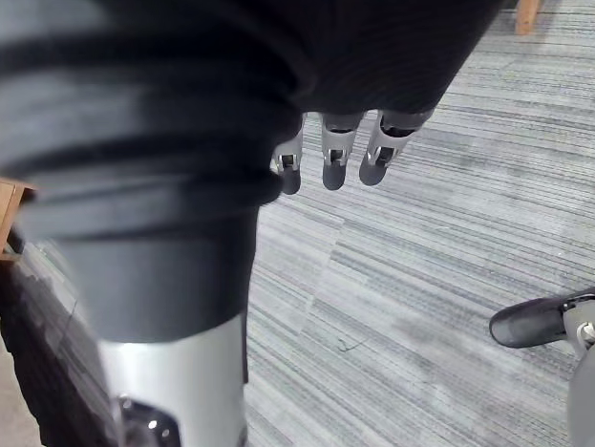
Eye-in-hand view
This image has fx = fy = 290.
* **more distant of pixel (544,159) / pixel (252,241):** Pixel (544,159).
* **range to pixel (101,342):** 2 inches.
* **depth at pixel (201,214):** 2 inches.
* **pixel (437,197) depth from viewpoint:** 23 inches.
